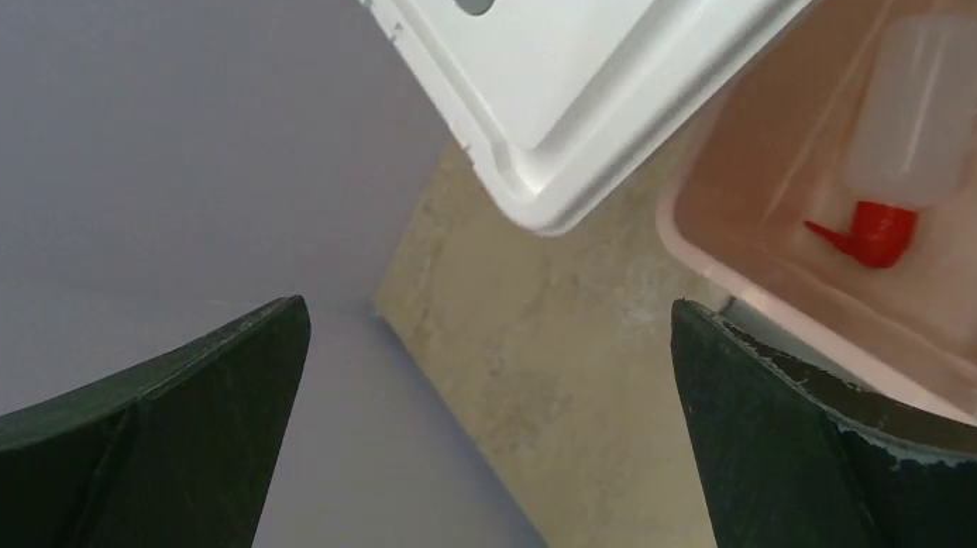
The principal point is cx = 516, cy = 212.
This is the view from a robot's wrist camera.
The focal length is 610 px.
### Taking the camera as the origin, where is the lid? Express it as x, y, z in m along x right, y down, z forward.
(0.028, -0.077, 0.235)

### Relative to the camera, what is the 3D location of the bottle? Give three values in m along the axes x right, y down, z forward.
(0.234, -0.060, 0.354)

